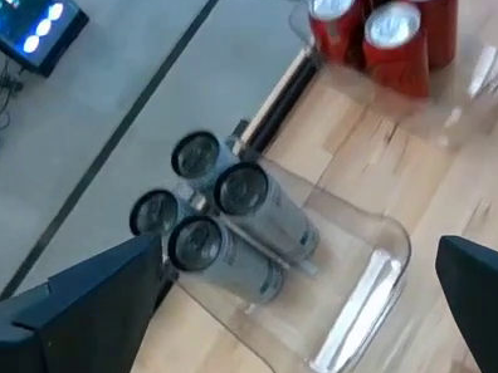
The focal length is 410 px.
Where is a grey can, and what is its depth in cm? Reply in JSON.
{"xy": [253, 201], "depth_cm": 35.5}
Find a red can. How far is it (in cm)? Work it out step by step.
Pixel: (395, 53)
Opposite edges: (391, 3), (398, 91)
Span in the image = √((398 - 391)² + (91 - 3)²) = 88 px
Actual span ≈ 9.4 cm
Distance = focal length · actual span / span in the image = 410 · 9.4 / 88 = 43.8 cm
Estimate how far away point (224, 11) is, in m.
2.003
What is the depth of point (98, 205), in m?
1.812
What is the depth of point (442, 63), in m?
0.513
